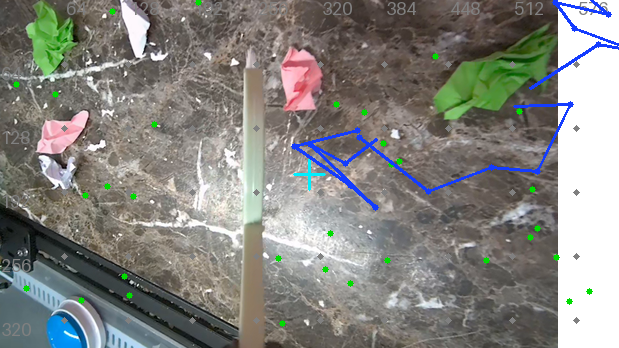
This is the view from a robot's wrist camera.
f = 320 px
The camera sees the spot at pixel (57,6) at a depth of 34.1 centimetres.
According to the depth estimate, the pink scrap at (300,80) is 25.7 centimetres from the camera.
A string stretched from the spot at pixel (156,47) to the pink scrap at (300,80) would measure 15.8 centimetres.
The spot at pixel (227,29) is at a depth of 28.4 centimetres.
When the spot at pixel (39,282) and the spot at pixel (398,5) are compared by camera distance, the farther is the spot at pixel (39,282).
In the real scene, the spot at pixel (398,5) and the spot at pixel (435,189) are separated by 13.1 centimetres, point to point.
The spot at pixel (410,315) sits 27.9 centimetres from the camera.
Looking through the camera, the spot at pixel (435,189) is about 25.6 centimetres away.
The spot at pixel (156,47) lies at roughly 31.0 centimetres from the camera.
